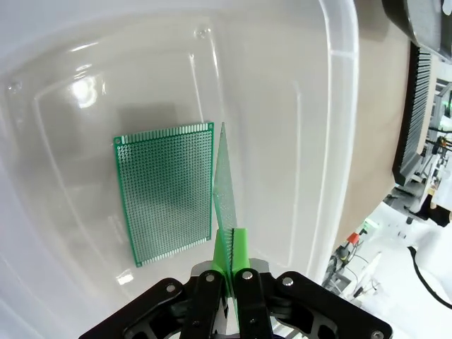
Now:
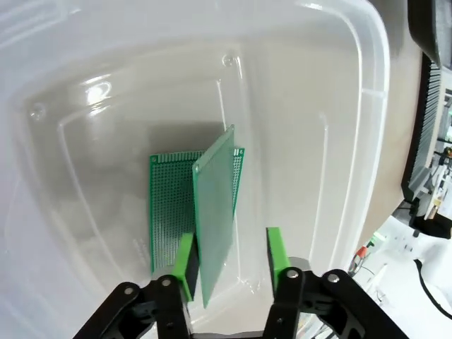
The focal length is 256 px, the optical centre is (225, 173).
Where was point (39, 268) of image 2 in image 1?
[18, 245]
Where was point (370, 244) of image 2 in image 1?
[363, 231]
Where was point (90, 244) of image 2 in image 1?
[66, 219]
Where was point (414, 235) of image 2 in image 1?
[408, 222]
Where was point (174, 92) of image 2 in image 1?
[145, 64]
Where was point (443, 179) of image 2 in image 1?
[436, 168]
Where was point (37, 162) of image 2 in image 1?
[14, 136]
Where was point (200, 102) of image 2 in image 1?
[173, 74]
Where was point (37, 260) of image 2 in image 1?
[16, 236]
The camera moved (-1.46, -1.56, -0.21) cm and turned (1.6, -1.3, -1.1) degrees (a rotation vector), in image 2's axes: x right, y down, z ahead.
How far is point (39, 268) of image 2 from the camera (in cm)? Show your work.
Same point in image 1: (18, 245)
Lens distortion: too large to triangulate
Estimated depth ≈ 14.4 cm
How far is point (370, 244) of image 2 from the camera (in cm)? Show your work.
Same point in image 1: (363, 231)
Lens distortion: too large to triangulate
Estimated depth ≈ 90.0 cm
